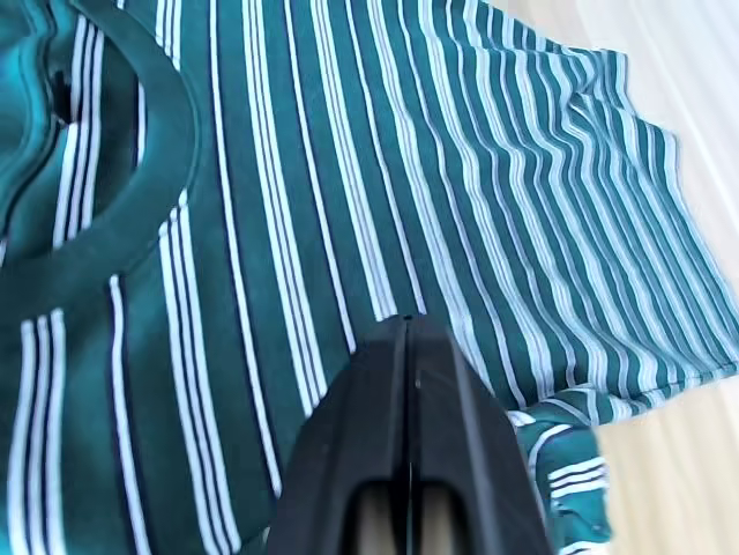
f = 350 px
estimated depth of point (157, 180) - 0.141 m
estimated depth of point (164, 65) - 0.157 m
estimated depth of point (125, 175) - 0.137 m
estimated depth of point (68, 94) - 0.137 m
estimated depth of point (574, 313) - 0.204 m
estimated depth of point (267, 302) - 0.141 m
